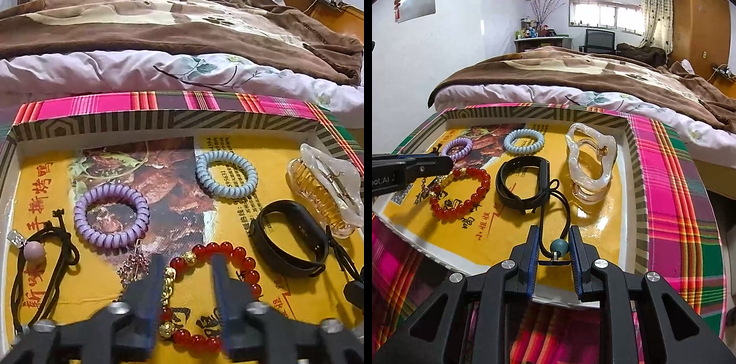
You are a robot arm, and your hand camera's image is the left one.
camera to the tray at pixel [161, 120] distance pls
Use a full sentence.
From the lens, the tray at pixel [161, 120] is about 21.9 centimeters away.
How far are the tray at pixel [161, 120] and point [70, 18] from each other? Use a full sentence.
Between the tray at pixel [161, 120] and point [70, 18], the distance is 71.6 centimeters.
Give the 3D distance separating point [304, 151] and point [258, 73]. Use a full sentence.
The distance from point [304, 151] to point [258, 73] is 41.7 centimeters.
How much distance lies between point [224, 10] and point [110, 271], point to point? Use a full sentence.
Going straight from point [224, 10] to point [110, 271] covers 152.7 centimeters.
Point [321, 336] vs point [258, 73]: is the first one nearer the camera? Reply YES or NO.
YES
